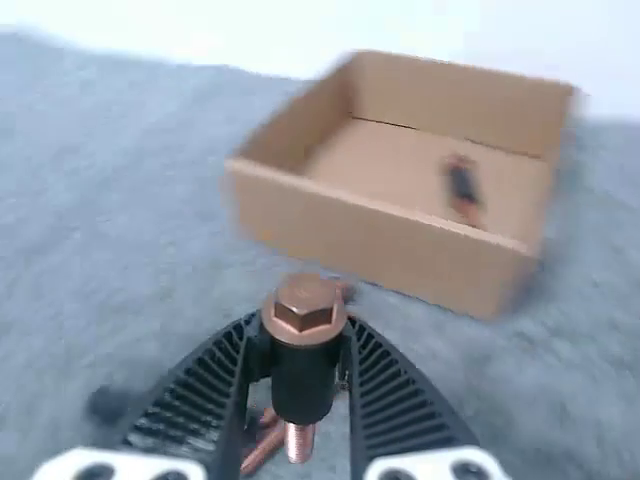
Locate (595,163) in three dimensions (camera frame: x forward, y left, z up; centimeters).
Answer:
(37.1, -21.8, 6.3)

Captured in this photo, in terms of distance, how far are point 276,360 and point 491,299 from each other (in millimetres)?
170

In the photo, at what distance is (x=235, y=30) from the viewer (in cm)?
49.8

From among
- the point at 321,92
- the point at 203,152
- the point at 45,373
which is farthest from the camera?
the point at 203,152

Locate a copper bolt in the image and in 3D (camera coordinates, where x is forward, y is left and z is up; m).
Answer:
(303, 309), at (0.111, 0.006, -0.017)

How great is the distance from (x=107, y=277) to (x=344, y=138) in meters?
0.225

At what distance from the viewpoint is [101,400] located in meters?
0.233

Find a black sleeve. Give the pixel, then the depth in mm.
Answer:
(300,385), 122 mm

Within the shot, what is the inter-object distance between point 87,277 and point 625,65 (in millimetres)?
462

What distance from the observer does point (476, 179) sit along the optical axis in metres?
0.361

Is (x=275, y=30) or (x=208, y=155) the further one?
(x=275, y=30)

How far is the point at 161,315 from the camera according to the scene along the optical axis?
0.286 m

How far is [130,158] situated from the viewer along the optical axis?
0.403 m

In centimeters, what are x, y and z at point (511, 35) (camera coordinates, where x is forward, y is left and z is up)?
(40.4, -16.2, 18.3)

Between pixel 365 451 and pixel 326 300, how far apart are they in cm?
4.0

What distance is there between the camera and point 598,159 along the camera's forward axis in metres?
0.375

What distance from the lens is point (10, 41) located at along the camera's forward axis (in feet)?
1.988

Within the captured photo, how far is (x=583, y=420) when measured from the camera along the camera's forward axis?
228 mm

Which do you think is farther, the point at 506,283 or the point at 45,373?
the point at 45,373
